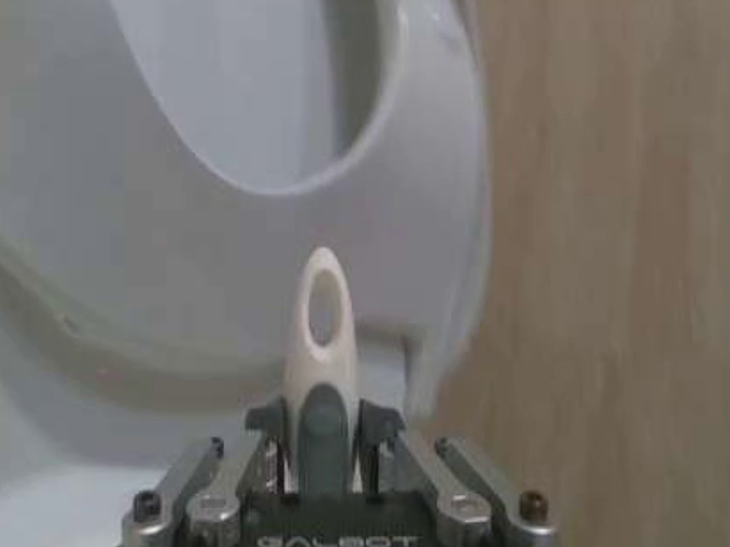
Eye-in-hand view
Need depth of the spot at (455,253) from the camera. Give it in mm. 396 mm
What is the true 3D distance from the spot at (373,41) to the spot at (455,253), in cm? 11.8 cm
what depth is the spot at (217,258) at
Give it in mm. 272 mm
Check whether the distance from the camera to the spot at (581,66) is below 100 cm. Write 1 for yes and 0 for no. 1
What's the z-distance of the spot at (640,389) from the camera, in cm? 60.7 cm
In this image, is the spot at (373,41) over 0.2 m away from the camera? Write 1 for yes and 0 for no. 1
